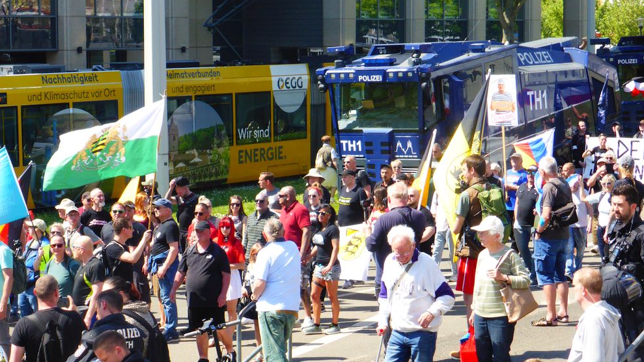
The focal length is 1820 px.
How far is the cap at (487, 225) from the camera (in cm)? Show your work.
Edges: (470, 228), (503, 236)
True size ≈ 27.5 cm
Apparent size = sqrt((503 - 470)^2 + (236 - 228)^2) = 34 px
Distance = focal length * true size / apparent size = 1820 * 27.5 / 34 = 1472.1 cm
